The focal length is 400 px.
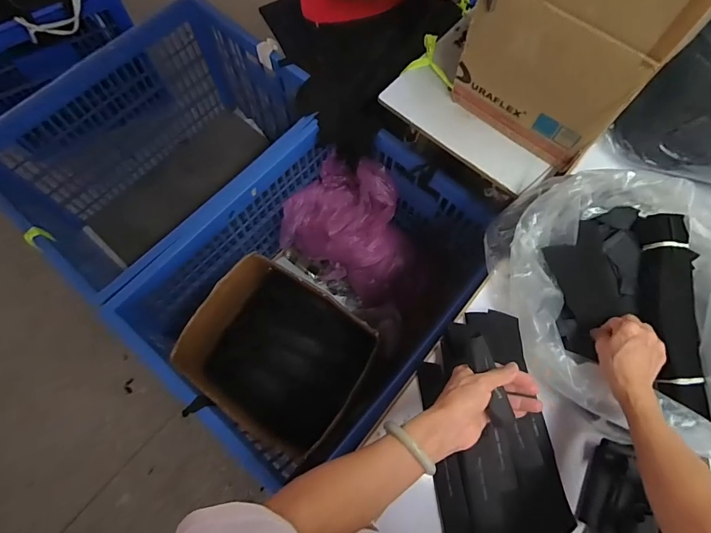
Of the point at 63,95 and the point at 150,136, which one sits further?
the point at 150,136

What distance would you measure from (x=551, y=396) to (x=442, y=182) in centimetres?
63.4

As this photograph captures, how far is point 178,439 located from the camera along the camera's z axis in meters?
1.241

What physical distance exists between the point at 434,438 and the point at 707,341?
43.6 centimetres

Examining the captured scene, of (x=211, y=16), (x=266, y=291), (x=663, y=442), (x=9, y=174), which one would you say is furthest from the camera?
(x=211, y=16)

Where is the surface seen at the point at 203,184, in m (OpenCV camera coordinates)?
(-0.642, -0.344, 1.682)

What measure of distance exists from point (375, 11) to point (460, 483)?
1.142 m

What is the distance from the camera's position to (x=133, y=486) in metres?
1.175

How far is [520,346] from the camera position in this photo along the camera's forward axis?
0.595 meters

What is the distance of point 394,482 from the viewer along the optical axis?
1.355ft

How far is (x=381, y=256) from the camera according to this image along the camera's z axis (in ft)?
3.982

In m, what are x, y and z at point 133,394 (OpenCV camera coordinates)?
(-0.691, 0.399, 1.242)

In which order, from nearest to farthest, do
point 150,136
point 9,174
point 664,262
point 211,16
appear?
point 664,262 < point 9,174 < point 211,16 < point 150,136

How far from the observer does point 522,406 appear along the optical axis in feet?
1.548

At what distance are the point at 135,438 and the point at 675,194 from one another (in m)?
1.540

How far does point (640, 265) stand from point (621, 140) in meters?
0.255

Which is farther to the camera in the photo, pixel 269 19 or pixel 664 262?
pixel 269 19

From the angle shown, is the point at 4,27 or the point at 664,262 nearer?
the point at 664,262

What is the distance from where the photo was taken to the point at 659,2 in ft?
1.691

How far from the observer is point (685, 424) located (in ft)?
1.647

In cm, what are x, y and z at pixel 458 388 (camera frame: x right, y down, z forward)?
(11.2, 13.3, 43.5)

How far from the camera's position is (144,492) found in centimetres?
119.3

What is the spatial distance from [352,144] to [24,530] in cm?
146.0
